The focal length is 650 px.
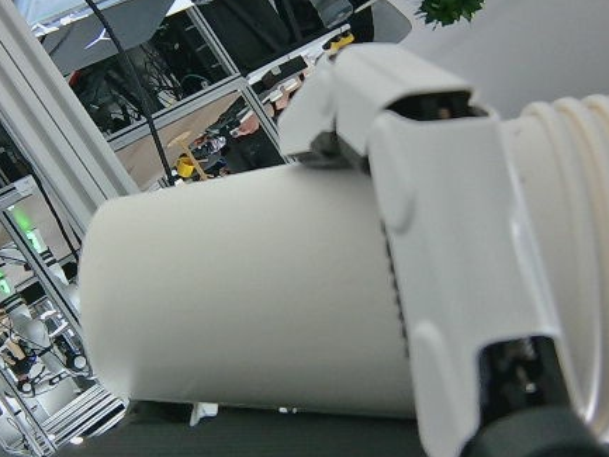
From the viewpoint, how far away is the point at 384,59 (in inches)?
4.55

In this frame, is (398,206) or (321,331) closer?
(398,206)

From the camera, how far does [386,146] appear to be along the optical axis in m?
0.095

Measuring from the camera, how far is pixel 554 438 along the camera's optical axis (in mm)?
83

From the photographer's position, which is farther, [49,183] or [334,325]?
[49,183]

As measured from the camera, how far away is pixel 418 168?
92mm

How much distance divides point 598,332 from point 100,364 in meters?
0.095

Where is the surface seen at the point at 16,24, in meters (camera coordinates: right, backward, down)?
(-0.230, -0.509, -0.163)

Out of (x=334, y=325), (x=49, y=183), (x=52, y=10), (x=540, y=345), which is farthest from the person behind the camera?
(x=52, y=10)

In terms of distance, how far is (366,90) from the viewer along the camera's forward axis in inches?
4.25

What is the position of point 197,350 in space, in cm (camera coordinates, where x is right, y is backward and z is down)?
(-2.1, -12.5, 2.4)

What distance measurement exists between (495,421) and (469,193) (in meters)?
0.031

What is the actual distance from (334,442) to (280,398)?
0.016 meters

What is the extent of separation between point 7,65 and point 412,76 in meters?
0.471

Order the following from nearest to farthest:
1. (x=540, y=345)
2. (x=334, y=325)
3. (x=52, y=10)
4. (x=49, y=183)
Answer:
(x=540, y=345), (x=334, y=325), (x=49, y=183), (x=52, y=10)

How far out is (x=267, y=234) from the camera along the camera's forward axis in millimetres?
122

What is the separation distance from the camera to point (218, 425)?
0.123 metres

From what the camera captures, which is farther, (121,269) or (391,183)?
(121,269)

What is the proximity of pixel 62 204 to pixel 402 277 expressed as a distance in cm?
43.7

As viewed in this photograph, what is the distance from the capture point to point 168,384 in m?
0.132

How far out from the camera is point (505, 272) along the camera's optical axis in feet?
0.292

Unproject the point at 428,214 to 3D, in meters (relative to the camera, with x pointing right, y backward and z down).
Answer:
(0.017, -0.091, -0.002)
